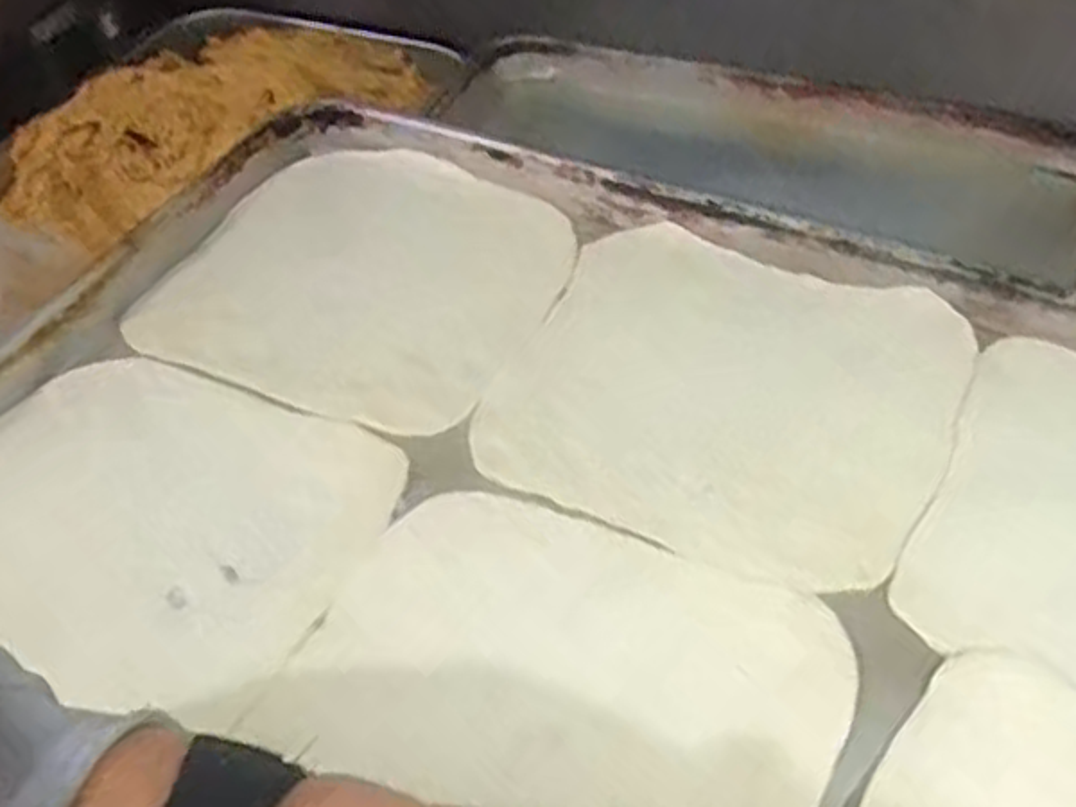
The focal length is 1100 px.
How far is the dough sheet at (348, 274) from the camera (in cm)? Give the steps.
Opposite edges: (121, 331), (575, 237)
True size ≈ 23.6 cm
Size in pixels = √((575 − 121)² + (331 − 237)²) = 464 px
Depth = focal length × true size / size in pixels = 1100 × 23.6 / 464 = 55.9 cm
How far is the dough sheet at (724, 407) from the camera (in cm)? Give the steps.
Opposite edges: (501, 374), (938, 484)
True size ≈ 20.3 cm
Size in pixels = √((938 − 501)² + (484 − 374)²) = 451 px
Depth = focal length × true size / size in pixels = 1100 × 20.3 / 451 = 49.5 cm
